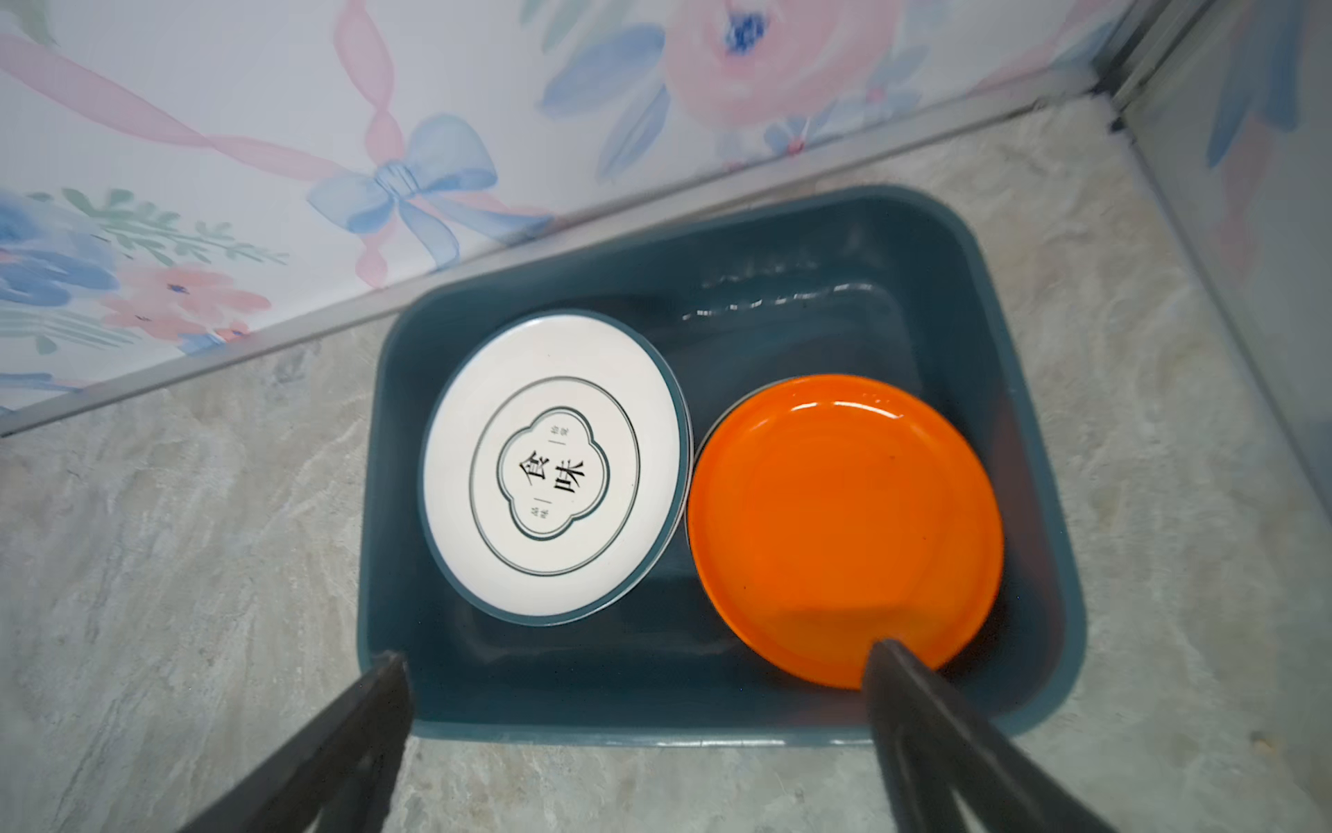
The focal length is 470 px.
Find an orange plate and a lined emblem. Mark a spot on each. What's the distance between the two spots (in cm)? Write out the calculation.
Orange plate: at (842, 527), depth ≈ 25.6 cm
Lined emblem: at (551, 475), depth ≈ 30.4 cm
Difference in the image plane ≈ 17.0 cm
Depth difference = 30.4 - 25.6 = 4.8 cm
Distance = sqrt(difference in the image plane^2 + depth difference^2) = sqrt(17.0^2 + 4.8^2) = 17.7 cm
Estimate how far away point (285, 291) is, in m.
0.43
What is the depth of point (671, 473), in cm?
27.5
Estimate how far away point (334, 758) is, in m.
0.07
